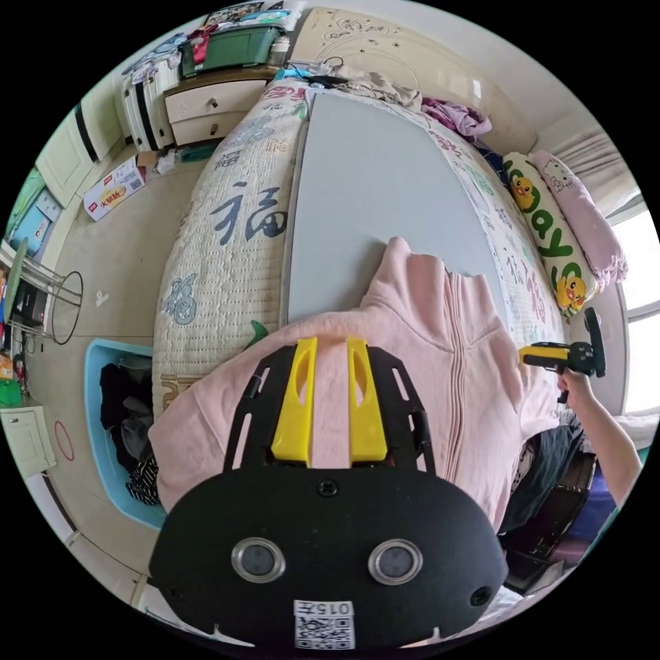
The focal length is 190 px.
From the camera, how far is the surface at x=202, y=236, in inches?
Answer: 8.3 inches
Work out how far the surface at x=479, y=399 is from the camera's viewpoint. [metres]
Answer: 0.254 metres
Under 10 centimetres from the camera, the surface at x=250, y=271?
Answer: No
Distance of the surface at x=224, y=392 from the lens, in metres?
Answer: 0.167 metres
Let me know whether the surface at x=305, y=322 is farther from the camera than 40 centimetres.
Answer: No
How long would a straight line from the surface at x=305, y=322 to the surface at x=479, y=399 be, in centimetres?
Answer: 30.1 centimetres
